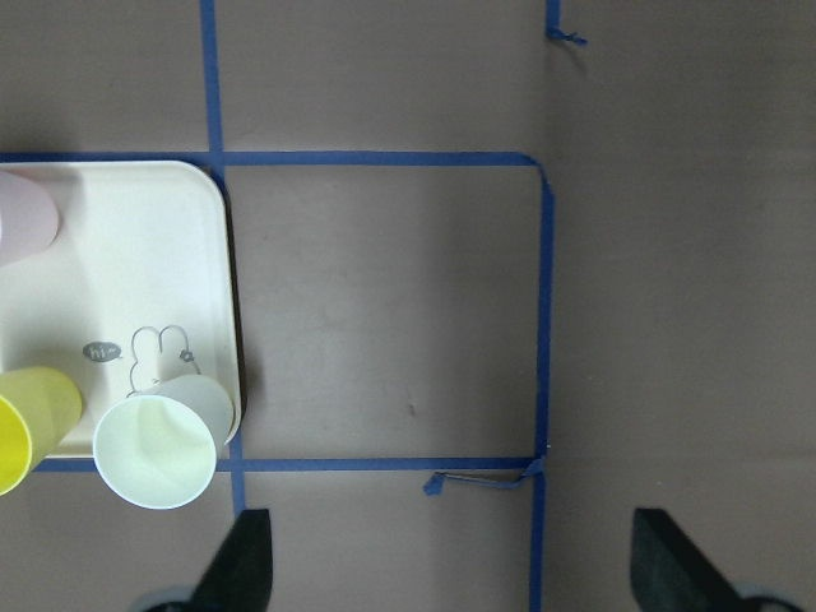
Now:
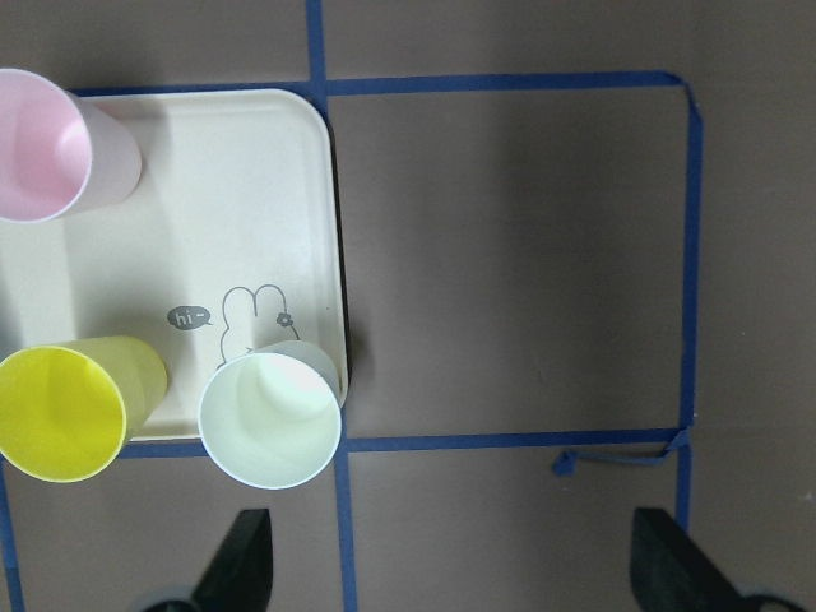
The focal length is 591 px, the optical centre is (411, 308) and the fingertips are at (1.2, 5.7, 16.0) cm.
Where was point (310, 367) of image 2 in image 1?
[188, 407]
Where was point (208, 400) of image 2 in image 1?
[103, 432]
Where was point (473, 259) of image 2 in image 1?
[353, 308]
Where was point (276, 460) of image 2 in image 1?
[166, 483]
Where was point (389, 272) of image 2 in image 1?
[279, 317]
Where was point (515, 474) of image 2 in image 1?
[391, 494]
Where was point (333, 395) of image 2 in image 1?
[209, 430]
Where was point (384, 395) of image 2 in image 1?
[275, 422]
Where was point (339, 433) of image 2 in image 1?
[216, 461]
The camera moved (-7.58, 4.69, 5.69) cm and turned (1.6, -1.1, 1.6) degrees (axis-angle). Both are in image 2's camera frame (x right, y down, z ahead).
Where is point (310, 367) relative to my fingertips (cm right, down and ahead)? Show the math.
Same point in image 1: (188, 407)
Lens distortion: small
Corrected for the turn = (188, 407) rotated by (-1.6, 1.1, -1.6) degrees = (203, 429)
Shift in x = 203 - 310 = -107 px
Pixels from centre = 203 - 411 = -208 px
Depth = (focal length * move right - pixels from centre * move ahead) / shift = (591 * (-7.58) - (-208) * 5.69) / (-107) = (-4479.78 - (-1183.52)) / (-107) = -3296.26 / (-107) = 30.8 cm
Right of the camera = (x - centre x) * depth / focal length = (310 - 411) * 30.8 / 591 = -5.3 cm
Down from the camera = (y - centre y) * depth / focal length = (367 - 308) * 30.8 / 591 = 3.1 cm
From the fingertips = (right, down, depth) - fingertips = (-5.3, 3.1, 30.8) - (1.2, 5.7, 16.0) = (-6.5, -2.6, 14.8) cm
Between the fingers? no
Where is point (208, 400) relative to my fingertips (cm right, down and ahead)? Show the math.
Same point in image 1: (103, 432)
Lens distortion: small
Corrected for the turn = (103, 432) rotated by (-1.6, 1.1, -1.6) degrees = (119, 456)
Shift in x = 119 - 208 = -89 px
Pixels from centre = 119 - 411 = -292 px
Depth = (focal length * move right - pixels from centre * move ahead) / shift = (591 * (-7.58) - (-292) * 5.69) / (-89) = (-4479.78 - (-1661.48)) / (-89) = -2818.3 / (-89) = 31.7 cm
Right of the camera = (x - centre x) * depth / focal length = (208 - 411) * 31.7 / 591 = -10.9 cm
Down from the camera = (y - centre y) * depth / focal length = (400 - 308) * 31.7 / 591 = 4.9 cm
From the fingertips = (right, down, depth) - fingertips = (-10.9, 4.9, 31.7) - (1.2, 5.7, 16.0) = (-12.1, -0.8, 15.7) cm
Between the fingers? no
